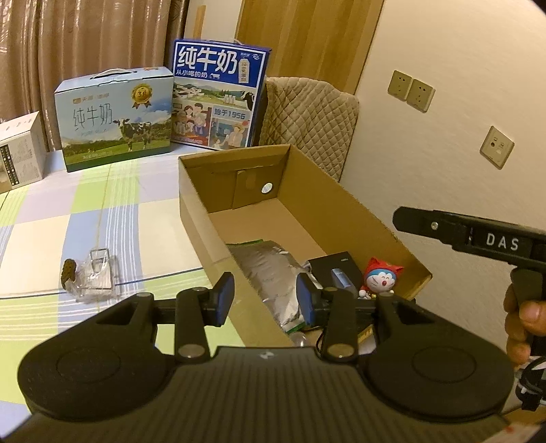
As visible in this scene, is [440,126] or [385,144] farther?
[385,144]

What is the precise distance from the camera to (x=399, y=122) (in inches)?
28.38

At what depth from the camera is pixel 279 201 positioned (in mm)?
530

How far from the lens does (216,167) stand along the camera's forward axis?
399 millimetres

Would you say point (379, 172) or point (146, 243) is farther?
point (379, 172)

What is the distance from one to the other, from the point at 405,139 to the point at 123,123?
80.7cm

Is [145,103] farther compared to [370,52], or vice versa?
[370,52]

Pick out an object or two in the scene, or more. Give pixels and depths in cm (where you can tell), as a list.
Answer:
- open cardboard box (345,204): 38.0 cm
- small white box (20,150)
- silver pouch (273,272): 32.5 cm
- brown hair tie (68,273)
- small red-and-blue cat toy (381,278): 28.6 cm

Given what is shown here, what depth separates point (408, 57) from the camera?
0.610m

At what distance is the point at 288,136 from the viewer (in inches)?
30.12

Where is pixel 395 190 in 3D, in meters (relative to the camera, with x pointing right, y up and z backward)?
(0.437, 0.092, -0.793)

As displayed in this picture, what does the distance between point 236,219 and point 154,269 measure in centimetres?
17.5

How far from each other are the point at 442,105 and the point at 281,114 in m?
0.498

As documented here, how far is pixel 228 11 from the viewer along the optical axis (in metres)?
0.550

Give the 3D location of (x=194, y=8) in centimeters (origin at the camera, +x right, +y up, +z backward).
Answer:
(-32.9, 94.3, -82.7)

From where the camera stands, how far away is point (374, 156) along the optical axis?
843 millimetres

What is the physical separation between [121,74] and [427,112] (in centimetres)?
83.2

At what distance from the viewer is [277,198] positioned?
1.755ft
